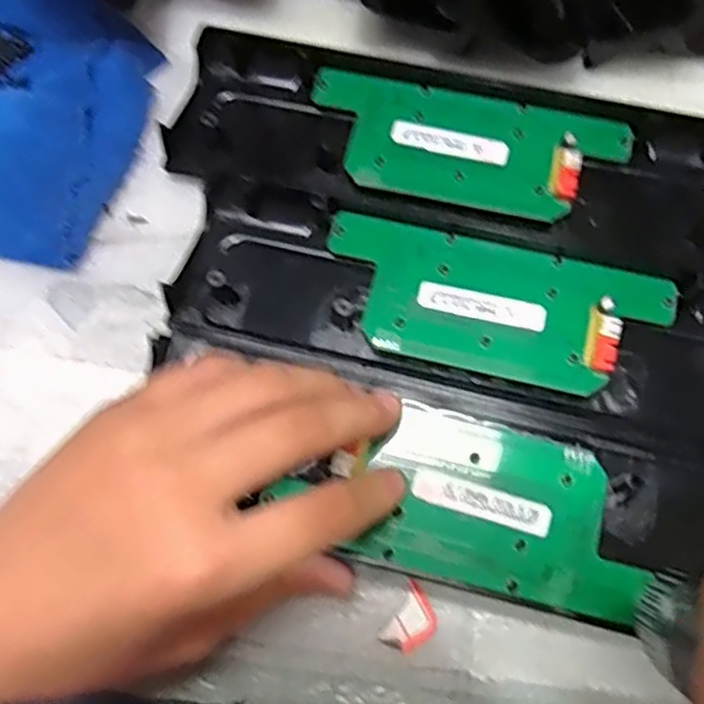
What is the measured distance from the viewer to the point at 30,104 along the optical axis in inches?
12.76

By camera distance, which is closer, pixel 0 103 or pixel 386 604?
pixel 386 604

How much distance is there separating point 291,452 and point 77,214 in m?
0.158

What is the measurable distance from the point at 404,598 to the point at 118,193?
0.203 m

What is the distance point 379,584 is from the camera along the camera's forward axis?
0.257 meters

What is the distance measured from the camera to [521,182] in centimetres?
29.5

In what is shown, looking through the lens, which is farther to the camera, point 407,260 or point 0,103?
point 0,103

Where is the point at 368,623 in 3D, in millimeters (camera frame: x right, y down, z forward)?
(6, 95, 254)

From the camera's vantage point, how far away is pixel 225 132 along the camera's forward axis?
298 millimetres

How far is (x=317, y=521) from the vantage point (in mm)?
214

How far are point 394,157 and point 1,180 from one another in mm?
167

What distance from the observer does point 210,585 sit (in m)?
0.196

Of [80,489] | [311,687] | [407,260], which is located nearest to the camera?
[80,489]

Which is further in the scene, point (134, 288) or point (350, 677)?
point (134, 288)

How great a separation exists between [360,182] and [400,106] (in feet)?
0.132

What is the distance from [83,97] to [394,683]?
27.0cm

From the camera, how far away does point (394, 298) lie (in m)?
0.279

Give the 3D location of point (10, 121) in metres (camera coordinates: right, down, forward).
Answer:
(-0.150, -0.102, 0.324)

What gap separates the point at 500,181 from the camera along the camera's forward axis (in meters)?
0.297

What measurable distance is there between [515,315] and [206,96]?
16.9cm

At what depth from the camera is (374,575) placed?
25.8 centimetres

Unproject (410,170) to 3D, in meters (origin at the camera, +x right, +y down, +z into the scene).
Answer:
(0.025, -0.077, 0.301)

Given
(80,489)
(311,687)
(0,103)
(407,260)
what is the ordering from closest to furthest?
(80,489)
(311,687)
(407,260)
(0,103)
